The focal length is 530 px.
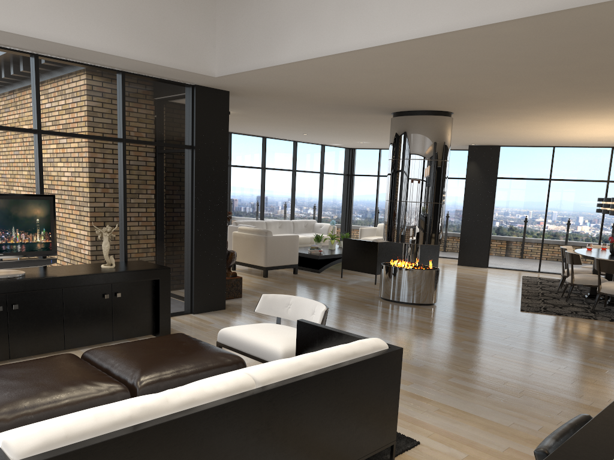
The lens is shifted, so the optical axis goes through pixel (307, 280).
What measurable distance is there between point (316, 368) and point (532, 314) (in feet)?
19.1

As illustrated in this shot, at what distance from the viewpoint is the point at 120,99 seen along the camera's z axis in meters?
5.61

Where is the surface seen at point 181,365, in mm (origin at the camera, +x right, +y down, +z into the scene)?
(-798, 540, 3361)

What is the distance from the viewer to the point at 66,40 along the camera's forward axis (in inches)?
180

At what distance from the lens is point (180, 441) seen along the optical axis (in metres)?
1.97

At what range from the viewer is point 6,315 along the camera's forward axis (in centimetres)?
451

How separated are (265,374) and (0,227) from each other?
11.3ft

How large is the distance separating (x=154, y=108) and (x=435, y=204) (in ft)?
12.9

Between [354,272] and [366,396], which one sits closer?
[366,396]

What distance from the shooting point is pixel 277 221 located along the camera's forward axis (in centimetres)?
1235

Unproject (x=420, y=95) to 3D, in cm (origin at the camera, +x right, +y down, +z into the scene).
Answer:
(133, -216, 618)

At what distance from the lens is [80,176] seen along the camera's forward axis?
545 centimetres

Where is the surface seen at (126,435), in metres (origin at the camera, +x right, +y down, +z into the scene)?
(-0.62, 0.53, 1.81)

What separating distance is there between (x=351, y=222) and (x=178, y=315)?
8.80m

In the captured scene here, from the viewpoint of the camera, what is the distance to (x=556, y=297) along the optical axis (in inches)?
342

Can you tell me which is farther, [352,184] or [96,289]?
[352,184]

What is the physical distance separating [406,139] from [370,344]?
5.23 m

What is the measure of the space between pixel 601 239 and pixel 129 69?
9985 millimetres

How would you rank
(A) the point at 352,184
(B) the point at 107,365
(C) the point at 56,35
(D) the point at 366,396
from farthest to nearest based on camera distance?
(A) the point at 352,184 → (C) the point at 56,35 → (B) the point at 107,365 → (D) the point at 366,396

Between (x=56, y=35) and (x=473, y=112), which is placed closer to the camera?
(x=56, y=35)

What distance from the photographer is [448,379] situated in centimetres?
467

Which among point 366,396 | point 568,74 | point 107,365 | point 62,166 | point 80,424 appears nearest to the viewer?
point 80,424

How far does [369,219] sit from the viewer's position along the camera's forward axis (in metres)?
14.4
